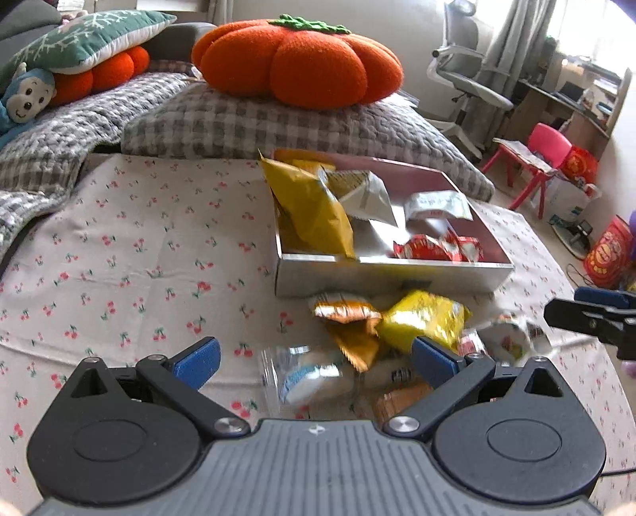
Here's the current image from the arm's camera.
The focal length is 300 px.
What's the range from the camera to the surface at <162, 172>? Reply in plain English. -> Estimated at 34.8 cm.
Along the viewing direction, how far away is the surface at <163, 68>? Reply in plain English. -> 58.1 cm.
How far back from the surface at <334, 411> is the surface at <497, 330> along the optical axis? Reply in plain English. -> Roughly 3.7 cm farther from the camera.
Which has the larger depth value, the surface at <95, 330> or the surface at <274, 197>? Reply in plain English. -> The surface at <274, 197>, I'd say.
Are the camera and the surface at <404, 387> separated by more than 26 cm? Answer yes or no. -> No.
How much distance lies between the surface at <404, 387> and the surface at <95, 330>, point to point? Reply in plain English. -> 24.4 cm
